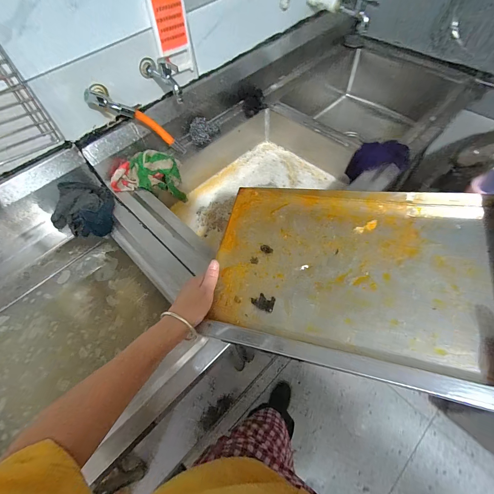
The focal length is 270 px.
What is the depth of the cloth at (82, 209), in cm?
71.1
